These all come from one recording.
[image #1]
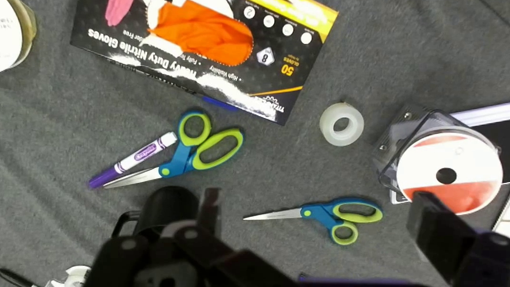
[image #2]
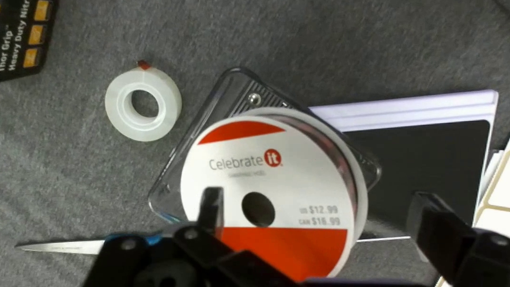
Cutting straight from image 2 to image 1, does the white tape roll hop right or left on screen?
right
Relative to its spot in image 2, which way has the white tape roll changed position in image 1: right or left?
right
